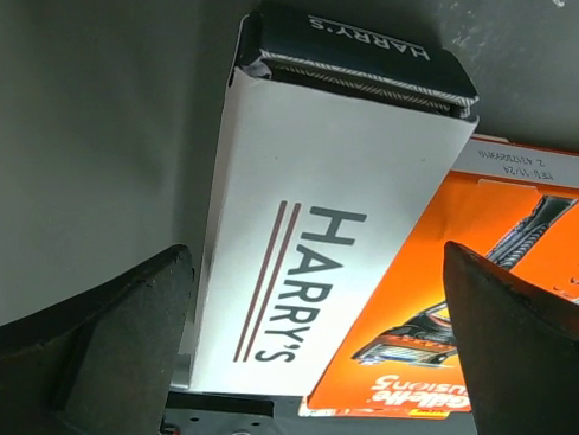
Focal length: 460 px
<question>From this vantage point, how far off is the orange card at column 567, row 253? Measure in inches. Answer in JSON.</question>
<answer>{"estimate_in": 6.4}</answer>
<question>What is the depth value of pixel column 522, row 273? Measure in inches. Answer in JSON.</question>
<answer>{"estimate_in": 6.7}</answer>
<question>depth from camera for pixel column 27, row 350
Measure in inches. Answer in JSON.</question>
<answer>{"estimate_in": 2.8}</answer>
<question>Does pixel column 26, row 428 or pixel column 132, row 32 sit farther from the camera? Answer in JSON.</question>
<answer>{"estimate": "pixel column 132, row 32"}</answer>
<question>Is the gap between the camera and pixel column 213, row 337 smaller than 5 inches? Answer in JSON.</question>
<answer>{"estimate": false}</answer>
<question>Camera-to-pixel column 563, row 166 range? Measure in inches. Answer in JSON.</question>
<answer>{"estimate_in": 5.7}</answer>
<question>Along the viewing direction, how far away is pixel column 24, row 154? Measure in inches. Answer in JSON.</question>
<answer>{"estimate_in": 6.1}</answer>
